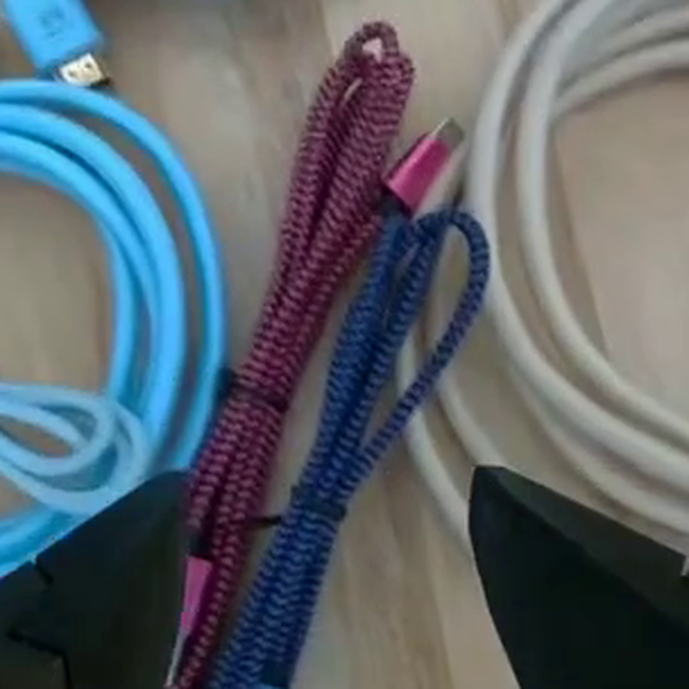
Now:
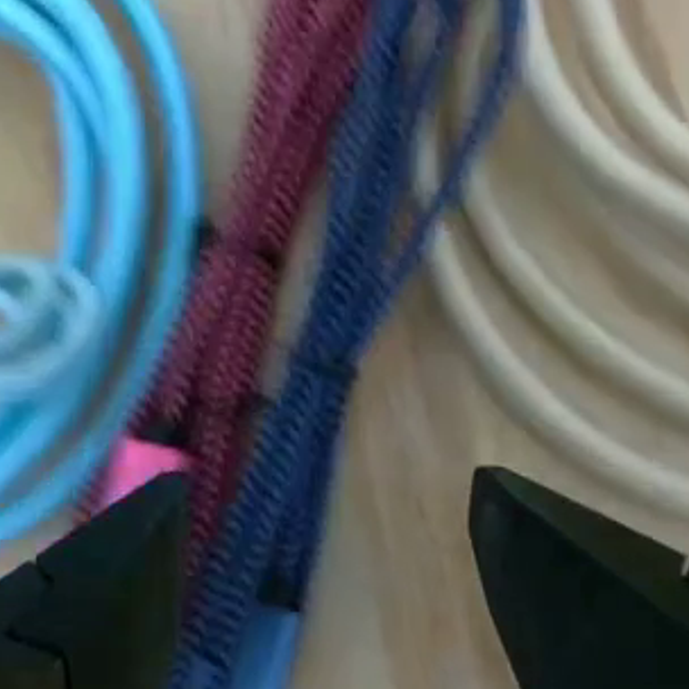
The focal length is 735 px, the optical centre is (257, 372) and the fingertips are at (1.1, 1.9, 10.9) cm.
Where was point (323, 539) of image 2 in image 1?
[310, 634]
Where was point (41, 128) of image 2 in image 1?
[88, 269]
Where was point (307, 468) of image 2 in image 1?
[301, 580]
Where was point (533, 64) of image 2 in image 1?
[494, 296]
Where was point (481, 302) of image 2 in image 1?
[445, 467]
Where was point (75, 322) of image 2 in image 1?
[129, 457]
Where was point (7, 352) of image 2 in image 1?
[72, 475]
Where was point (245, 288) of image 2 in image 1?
[260, 432]
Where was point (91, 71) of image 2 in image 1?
[142, 236]
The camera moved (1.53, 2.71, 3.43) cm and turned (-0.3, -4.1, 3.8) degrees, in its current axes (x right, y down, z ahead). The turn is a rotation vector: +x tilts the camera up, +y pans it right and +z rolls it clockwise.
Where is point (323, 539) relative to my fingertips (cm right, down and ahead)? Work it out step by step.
Match in image 1: (310, 634)
Lens distortion: small
Corrected for the turn = (310, 634) rotated by (0.3, 4.1, -3.8) degrees = (380, 626)
Parallax in y = 626 - 539 = 87 px
Pixels from centre = 626 - 372 = 254 px
Depth = (focal length * move down - pixels from centre * move ahead) / parallax = (735 * 2.71 - 254 * 3.43) / 87 = (1991.85 - 871.22) / 87 = 1120.63 / 87 = 12.9 cm
Right of the camera = (x - centre x) * depth / focal length = (323 - 257) * 12.9 / 735 = 1.2 cm
Down from the camera = (y - centre y) * depth / focal length = (539 - 372) * 12.9 / 735 = 2.9 cm
Offset = (right, down, depth) - fingertips = (1.2, 2.9, 12.9) - (1.1, 1.9, 10.9) = (0.1, 1.0, 2.0) cm
Is that point where the fingertips would close? maybe
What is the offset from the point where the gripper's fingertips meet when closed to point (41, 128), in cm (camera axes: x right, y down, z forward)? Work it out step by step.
Match in image 1: (88, 269)
Lens distortion: small
Corrected for the turn = (88, 269) rotated by (0.3, 4.1, -3.8) degrees = (136, 276)
Parallax in y = 276 - 128 = 148 px
Pixels from centre = 276 - 372 = -96 px
Depth = (focal length * move down - pixels from centre * move ahead) / parallax = (735 * 2.71 - (-96) * 3.43) / 148 = (1991.85 - (-329.28)) / 148 = 2321.13 / 148 = 15.7 cm
Right of the camera = (x - centre x) * depth / focal length = (41 - 257) * 15.7 / 735 = -4.6 cm
Down from the camera = (y - centre y) * depth / focal length = (128 - 372) * 15.7 / 735 = -5.2 cm
Offset = (right, down, depth) - fingertips = (-4.6, -5.2, 15.7) - (1.1, 1.9, 10.9) = (-5.7, -7.1, 4.8) cm
Is that point where the fingertips would close? no
